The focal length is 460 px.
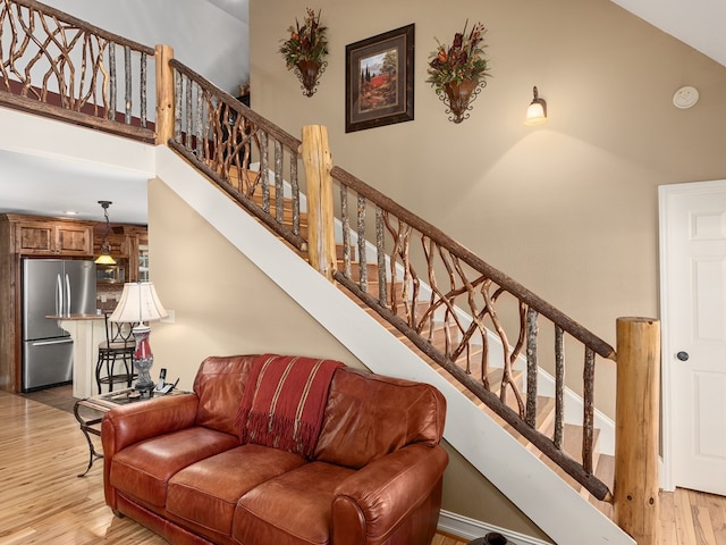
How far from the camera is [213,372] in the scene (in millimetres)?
3117

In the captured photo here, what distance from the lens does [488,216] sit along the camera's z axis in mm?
3660

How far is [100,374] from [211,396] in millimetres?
3331

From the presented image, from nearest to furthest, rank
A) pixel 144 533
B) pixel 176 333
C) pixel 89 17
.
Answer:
pixel 144 533 < pixel 176 333 < pixel 89 17

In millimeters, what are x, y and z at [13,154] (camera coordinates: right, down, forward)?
(-2399, -805, 3170)

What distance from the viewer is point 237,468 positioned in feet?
7.64

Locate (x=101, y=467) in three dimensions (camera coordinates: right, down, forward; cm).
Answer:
(-196, 146, 346)

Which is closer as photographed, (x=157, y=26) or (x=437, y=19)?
(x=437, y=19)

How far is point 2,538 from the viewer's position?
2.49 metres

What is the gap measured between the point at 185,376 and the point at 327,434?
66.5 inches

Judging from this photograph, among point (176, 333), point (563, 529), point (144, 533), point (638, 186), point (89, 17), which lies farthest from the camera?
point (89, 17)

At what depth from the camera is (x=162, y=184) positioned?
3801 mm

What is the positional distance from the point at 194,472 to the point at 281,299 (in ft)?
3.88

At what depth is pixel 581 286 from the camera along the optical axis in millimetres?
3279

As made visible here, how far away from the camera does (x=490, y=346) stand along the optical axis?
3564 mm

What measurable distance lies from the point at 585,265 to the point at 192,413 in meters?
2.87

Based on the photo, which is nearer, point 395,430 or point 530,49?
point 395,430

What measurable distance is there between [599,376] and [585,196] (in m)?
1.26

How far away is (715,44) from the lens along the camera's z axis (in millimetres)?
2598

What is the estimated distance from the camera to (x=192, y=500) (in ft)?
7.21

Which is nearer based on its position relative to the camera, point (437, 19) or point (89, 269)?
point (437, 19)

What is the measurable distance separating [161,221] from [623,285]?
11.6 feet

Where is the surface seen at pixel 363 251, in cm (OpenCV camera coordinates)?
(0, -13, 282)
